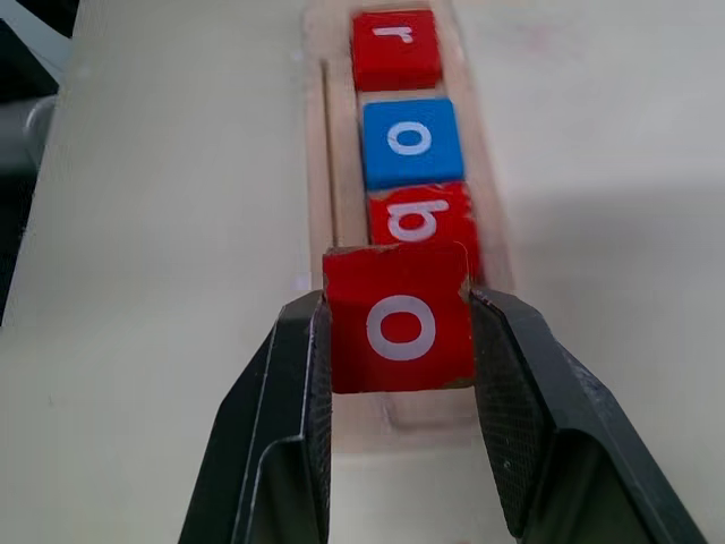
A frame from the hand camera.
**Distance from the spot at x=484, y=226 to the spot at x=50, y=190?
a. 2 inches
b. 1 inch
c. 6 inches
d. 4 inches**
c

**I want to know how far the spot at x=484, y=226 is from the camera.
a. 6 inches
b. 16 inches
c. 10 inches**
a

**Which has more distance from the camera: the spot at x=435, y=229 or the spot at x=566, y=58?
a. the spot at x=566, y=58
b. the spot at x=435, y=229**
a

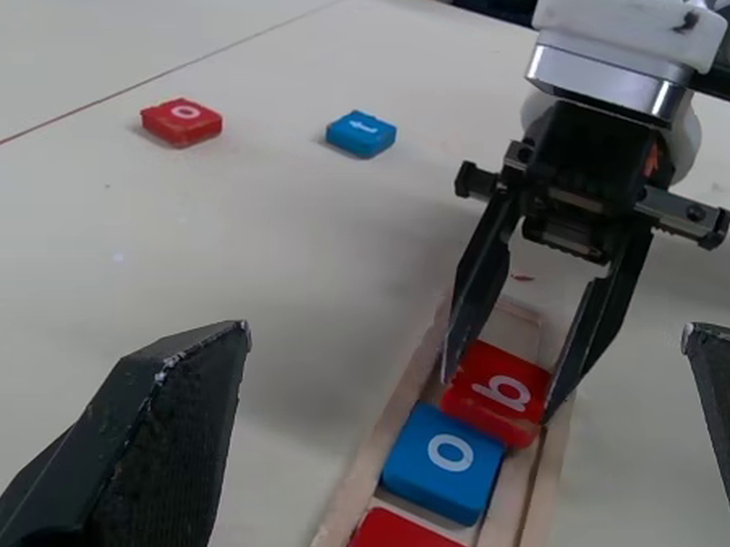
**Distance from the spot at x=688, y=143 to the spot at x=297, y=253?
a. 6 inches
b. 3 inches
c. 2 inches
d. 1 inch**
a

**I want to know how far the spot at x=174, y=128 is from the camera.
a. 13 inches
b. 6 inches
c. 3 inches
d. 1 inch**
a

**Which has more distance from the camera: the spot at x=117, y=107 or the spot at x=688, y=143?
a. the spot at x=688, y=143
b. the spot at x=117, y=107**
b

